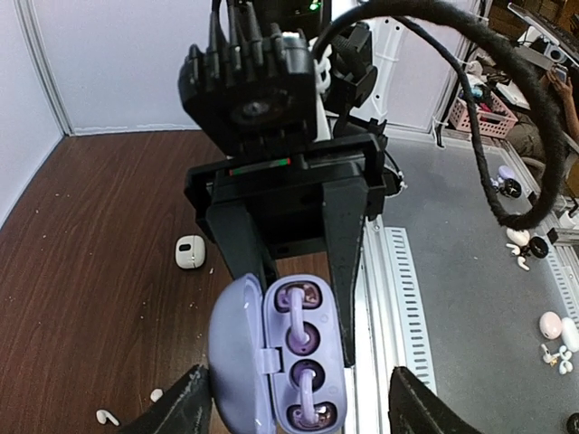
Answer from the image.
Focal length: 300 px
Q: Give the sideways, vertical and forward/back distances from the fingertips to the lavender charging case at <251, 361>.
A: 15 mm to the left, 12 mm up, 0 mm back
